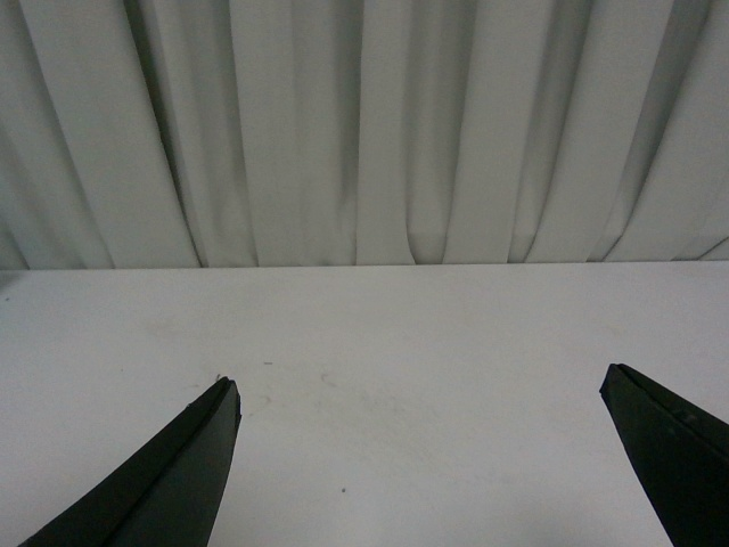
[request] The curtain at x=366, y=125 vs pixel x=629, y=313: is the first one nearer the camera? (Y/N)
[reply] Y.
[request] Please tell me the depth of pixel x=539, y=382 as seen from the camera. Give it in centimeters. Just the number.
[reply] 45.5
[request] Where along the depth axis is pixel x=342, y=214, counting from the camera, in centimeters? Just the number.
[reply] 56.6
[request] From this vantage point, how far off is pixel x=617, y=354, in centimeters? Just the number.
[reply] 50.0
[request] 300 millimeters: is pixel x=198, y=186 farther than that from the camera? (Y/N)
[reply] Y.
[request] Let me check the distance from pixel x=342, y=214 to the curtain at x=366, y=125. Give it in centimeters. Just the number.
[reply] 11.8
